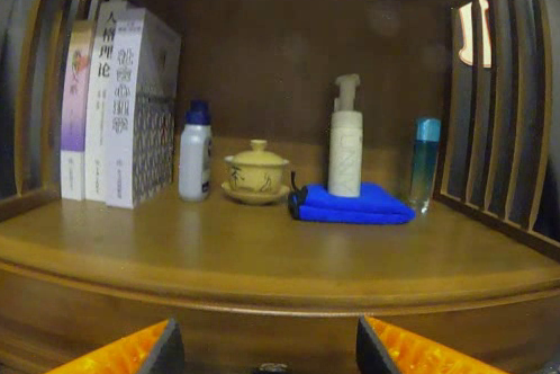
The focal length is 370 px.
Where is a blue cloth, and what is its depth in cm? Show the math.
Position in the image: (369, 208)
Endpoints: (290, 203), (403, 203)
Span in pixels = 403 - 290 = 113 px
Actual span ≈ 13.4 cm
Depth = focal length · actual span / span in pixels = 370 · 13.4 / 113 = 43.9 cm
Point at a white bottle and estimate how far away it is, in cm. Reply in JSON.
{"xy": [193, 167], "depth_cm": 43.4}
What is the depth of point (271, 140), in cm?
55.8
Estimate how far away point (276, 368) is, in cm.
21.0
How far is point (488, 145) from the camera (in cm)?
41.3
